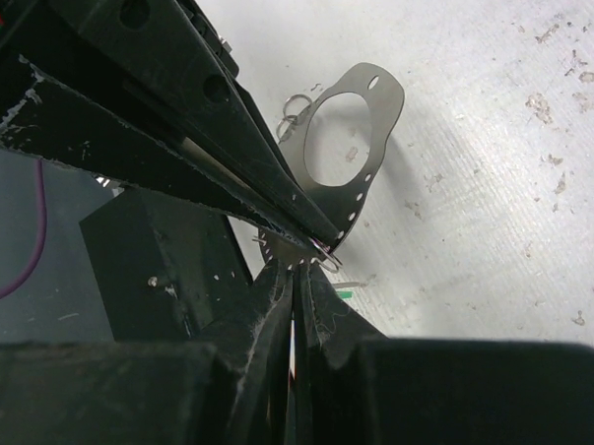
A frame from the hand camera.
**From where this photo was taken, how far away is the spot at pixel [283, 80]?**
about 33.7cm

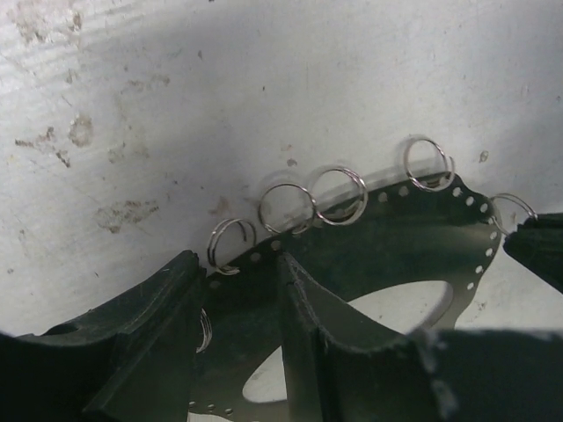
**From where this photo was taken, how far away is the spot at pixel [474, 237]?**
about 19.2cm

